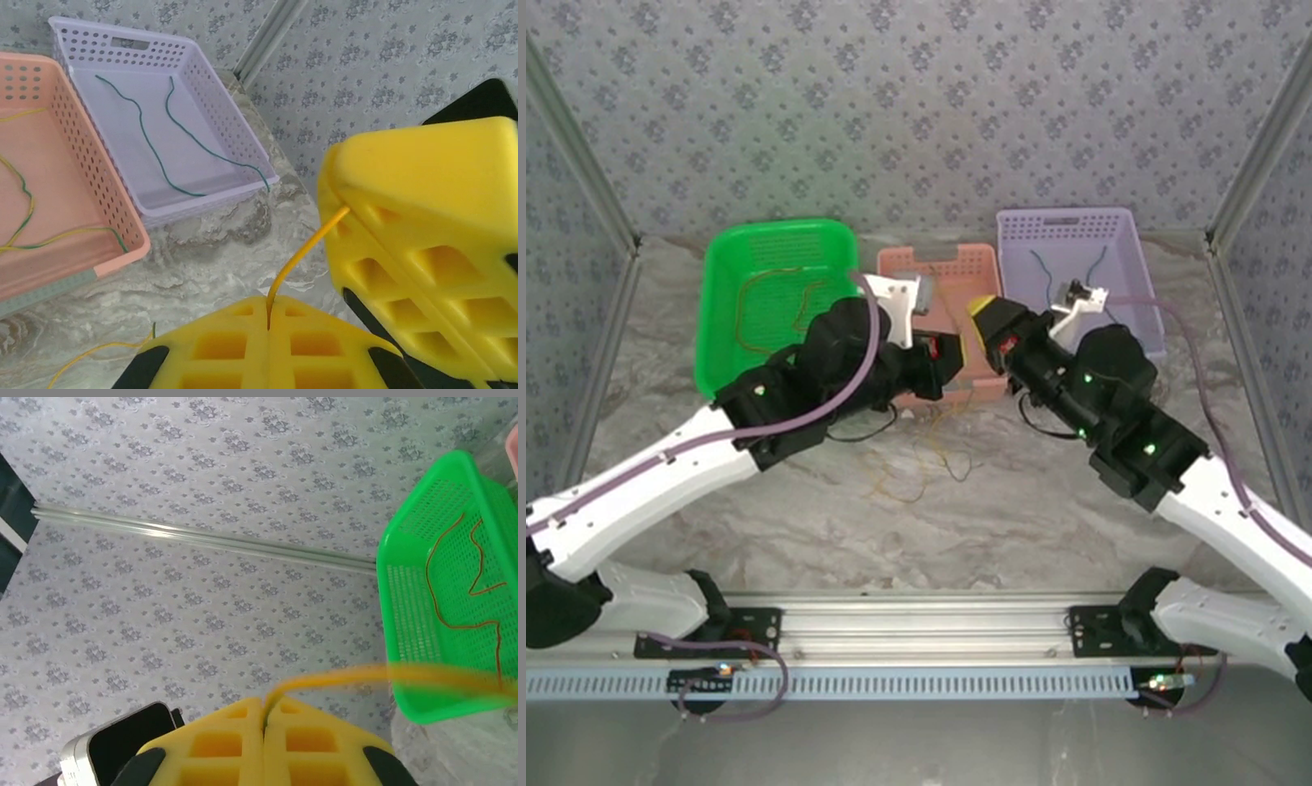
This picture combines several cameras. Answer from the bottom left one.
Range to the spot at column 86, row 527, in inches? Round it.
34 in.

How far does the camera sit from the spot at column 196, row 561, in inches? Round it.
34 in.

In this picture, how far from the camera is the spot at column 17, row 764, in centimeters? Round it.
62 cm.

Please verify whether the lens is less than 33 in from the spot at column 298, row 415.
Yes.

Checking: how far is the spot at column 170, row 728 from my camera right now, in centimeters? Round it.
16 cm.

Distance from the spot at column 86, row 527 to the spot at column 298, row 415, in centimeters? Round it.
64 cm.

